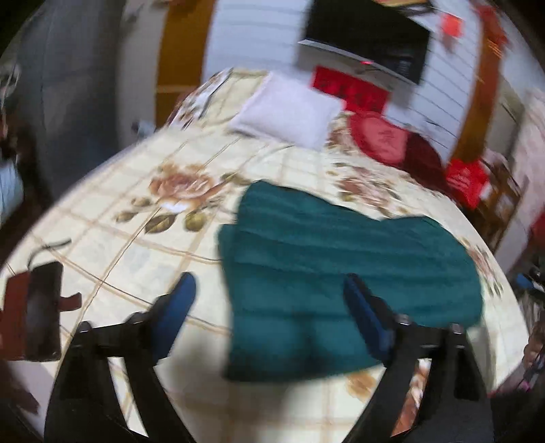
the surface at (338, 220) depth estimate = 0.29 m
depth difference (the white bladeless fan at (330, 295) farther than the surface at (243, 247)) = White bladeless fan not found
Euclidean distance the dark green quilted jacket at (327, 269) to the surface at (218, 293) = 0.14 m
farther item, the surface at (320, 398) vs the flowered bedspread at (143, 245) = The flowered bedspread at (143, 245)
